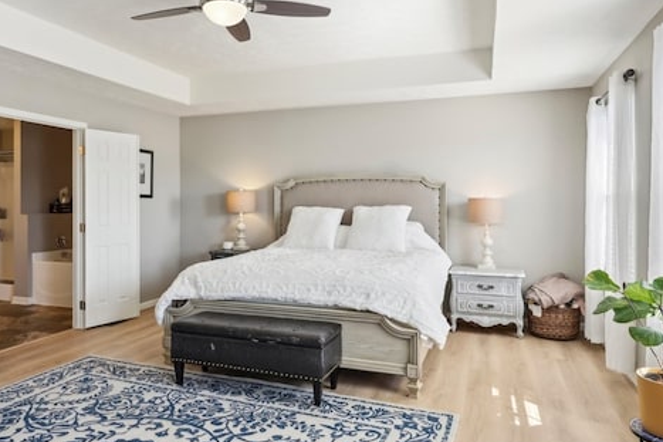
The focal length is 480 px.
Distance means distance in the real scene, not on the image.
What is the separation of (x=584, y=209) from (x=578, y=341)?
1.29m

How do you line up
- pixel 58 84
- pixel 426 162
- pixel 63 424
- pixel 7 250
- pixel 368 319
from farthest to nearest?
pixel 7 250, pixel 426 162, pixel 58 84, pixel 368 319, pixel 63 424

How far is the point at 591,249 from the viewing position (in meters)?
4.24

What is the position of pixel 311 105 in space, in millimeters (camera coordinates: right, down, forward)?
(-233, -1319, 5544)

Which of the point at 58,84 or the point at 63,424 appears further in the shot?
the point at 58,84

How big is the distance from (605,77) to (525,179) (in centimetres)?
118

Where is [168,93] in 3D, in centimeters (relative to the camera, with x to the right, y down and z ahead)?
(-175, -137, 513)

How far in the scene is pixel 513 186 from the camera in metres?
5.05

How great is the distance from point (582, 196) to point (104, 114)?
4968 millimetres

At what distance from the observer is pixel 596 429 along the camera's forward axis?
269 centimetres

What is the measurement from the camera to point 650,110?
10.1 ft

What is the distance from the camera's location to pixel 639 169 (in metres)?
3.21

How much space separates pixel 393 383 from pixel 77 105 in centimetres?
396

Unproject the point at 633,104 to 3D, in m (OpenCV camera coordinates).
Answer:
(1.99, -0.77, 3.26)

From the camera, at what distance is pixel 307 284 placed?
3313 millimetres

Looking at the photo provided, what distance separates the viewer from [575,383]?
3.43 meters

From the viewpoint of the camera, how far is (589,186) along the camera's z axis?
427cm

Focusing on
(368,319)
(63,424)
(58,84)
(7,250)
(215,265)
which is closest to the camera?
(63,424)

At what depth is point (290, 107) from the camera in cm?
562

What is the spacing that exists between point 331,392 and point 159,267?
3596mm

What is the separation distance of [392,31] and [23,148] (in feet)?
15.9

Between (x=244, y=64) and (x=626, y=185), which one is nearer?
(x=626, y=185)

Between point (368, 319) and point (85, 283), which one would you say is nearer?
point (368, 319)
